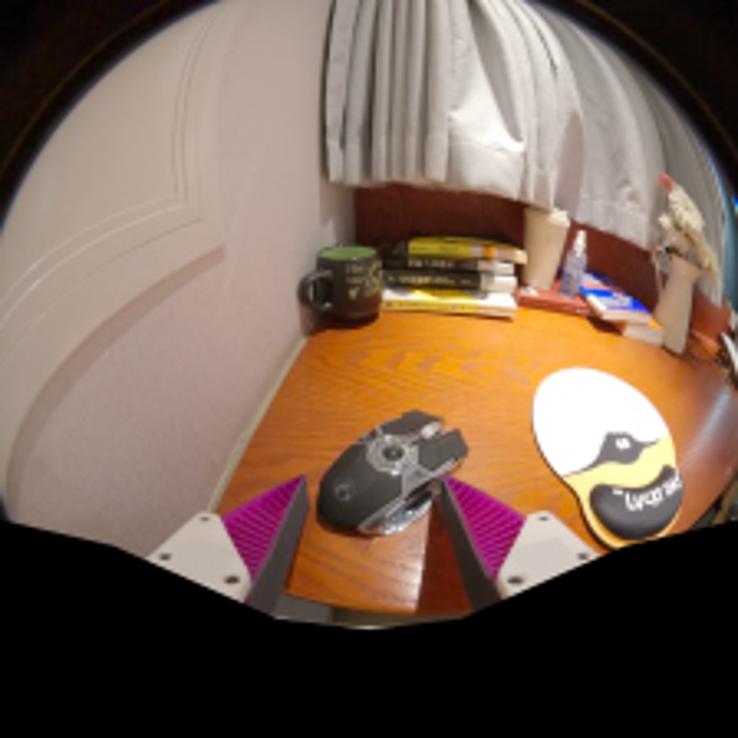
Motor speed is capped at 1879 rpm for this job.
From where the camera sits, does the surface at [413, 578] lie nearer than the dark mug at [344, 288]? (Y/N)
Y
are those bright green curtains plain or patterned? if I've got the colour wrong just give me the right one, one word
Grey
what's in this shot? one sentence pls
A gripper with purple-lined fingers is at a black computer mouse on a wooden desk, with a mouse pad, a mug, books and a curtain around it.
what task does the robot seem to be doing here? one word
Grasping
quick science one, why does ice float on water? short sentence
Ice floats because it is less dense than liquid water.
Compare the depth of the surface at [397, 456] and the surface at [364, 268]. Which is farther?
the surface at [364, 268]
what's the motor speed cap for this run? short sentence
The motor speed is capped at 1879 rpm.
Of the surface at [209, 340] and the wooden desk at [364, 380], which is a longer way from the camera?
the wooden desk at [364, 380]
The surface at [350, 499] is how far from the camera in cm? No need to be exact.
17 cm
